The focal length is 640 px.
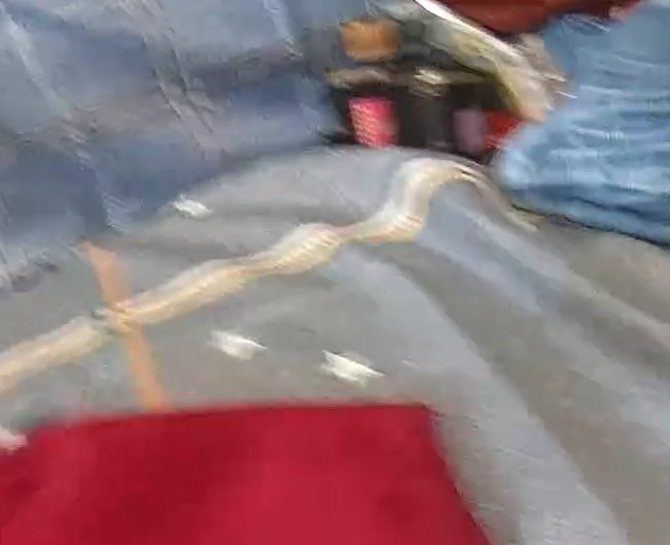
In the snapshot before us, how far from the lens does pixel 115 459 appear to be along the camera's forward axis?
0.674ft

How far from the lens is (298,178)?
0.395 meters

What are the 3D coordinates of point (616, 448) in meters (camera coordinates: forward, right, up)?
(0.200, 0.100, -0.056)

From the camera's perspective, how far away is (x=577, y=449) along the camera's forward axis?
20.3 centimetres

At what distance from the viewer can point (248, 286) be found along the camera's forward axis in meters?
0.336

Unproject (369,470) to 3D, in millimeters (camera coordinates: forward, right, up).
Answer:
(194, 11, -62)

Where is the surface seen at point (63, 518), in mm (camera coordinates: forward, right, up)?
(184, -90, -79)

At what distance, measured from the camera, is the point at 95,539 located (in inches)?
7.03

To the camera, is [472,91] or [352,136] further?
[352,136]

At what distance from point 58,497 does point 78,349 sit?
135mm

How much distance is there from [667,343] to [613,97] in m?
0.122

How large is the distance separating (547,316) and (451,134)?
0.162m

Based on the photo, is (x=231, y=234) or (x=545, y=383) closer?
(x=545, y=383)

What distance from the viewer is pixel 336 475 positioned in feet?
0.632

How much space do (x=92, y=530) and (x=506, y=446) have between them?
144 mm

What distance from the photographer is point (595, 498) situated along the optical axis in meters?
0.186

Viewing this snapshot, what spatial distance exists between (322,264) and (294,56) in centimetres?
14.8

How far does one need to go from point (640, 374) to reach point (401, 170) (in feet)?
0.587

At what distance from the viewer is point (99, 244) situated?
0.365 metres

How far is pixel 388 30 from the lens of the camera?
394mm

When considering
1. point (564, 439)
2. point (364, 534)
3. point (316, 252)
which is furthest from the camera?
point (316, 252)

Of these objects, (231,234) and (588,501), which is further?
(231,234)

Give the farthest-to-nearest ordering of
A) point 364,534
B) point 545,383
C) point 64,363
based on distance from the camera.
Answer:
1. point 64,363
2. point 545,383
3. point 364,534
